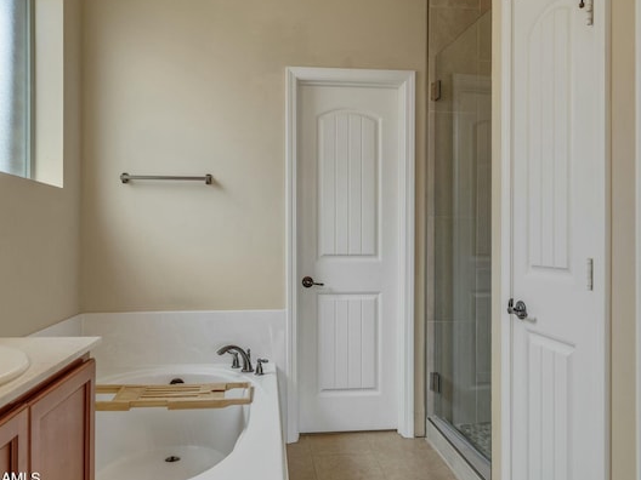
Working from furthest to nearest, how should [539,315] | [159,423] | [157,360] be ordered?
1. [157,360]
2. [159,423]
3. [539,315]

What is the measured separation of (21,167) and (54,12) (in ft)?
2.57

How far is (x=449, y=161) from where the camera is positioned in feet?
7.92

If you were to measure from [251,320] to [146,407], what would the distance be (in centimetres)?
71

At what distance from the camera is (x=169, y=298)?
7.98 ft

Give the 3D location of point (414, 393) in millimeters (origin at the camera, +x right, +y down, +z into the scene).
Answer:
(551, 901, 2582)

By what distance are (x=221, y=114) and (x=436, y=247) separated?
4.68 ft

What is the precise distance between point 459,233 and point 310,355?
1096 millimetres

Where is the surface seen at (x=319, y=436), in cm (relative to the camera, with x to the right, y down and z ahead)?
(0, 115, 255)

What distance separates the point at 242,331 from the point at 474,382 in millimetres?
1247

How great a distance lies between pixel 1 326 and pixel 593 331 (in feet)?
6.51

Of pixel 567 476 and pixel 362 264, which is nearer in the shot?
pixel 567 476

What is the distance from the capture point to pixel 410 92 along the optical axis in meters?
2.56

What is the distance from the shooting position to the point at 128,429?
196 centimetres

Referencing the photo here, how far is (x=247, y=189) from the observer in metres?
2.47

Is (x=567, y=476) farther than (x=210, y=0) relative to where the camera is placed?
No

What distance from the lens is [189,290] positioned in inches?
96.0

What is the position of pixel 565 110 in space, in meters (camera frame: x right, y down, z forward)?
(0.76, -0.40, 1.38)

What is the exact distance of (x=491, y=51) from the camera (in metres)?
2.04

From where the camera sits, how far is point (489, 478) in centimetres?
187

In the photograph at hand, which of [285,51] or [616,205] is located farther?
[285,51]

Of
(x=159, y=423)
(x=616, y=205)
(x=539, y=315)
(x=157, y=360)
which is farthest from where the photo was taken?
(x=157, y=360)

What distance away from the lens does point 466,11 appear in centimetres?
249
